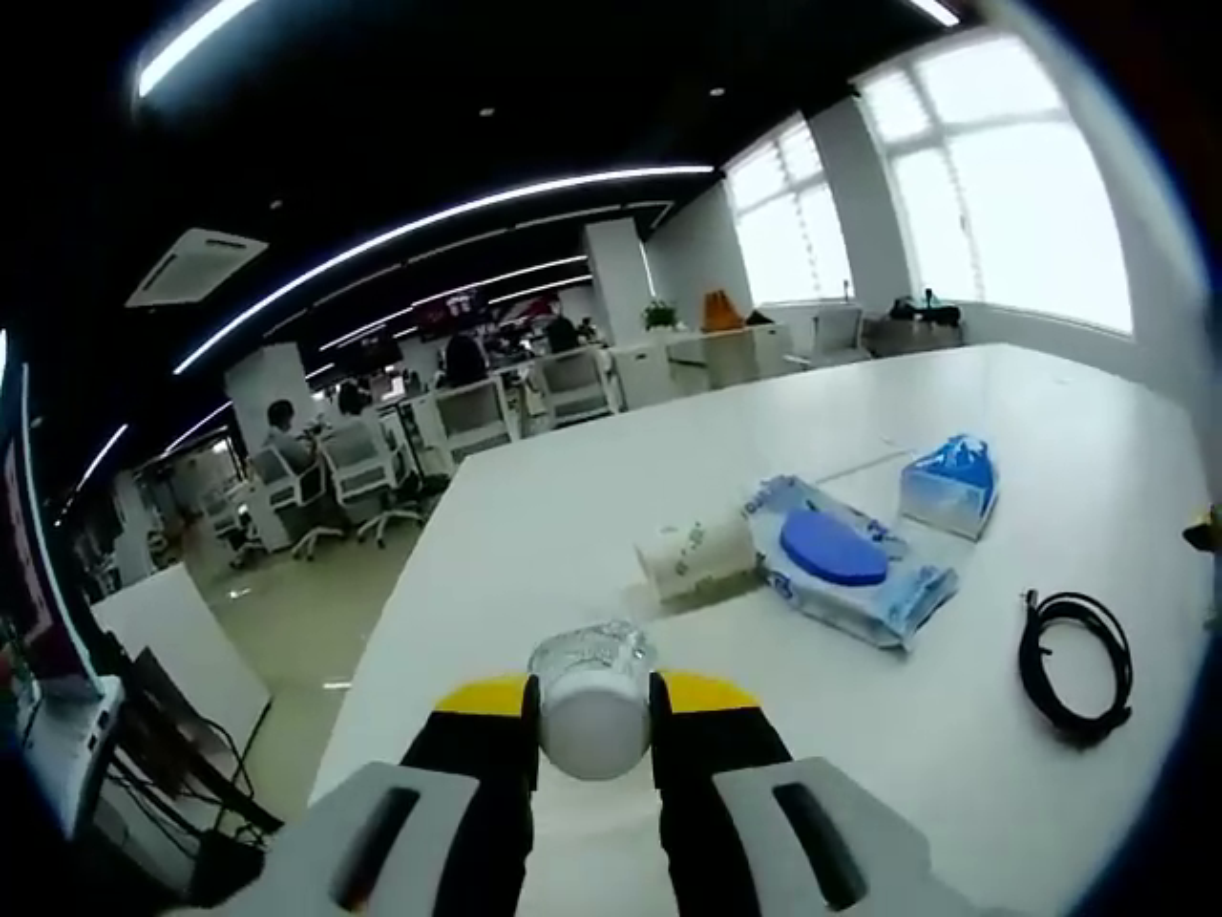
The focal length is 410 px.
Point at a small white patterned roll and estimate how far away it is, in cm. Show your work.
Location: (695, 556)
Edge pixels: (645, 574), (752, 538)
Apparent size = sqrt((752 - 645)**2 + (574 - 538)**2) = 113 px
Real size ~ 9.0 cm
Distance = focal length * real size / apparent size = 410 * 9.0 / 113 = 32.7 cm
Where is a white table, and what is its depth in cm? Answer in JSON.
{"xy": [573, 526], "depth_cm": 50.3}
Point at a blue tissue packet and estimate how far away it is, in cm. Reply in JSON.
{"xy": [948, 482], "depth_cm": 28.6}
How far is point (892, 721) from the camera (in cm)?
16.2
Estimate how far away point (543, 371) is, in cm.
306.7
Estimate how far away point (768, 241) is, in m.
3.808
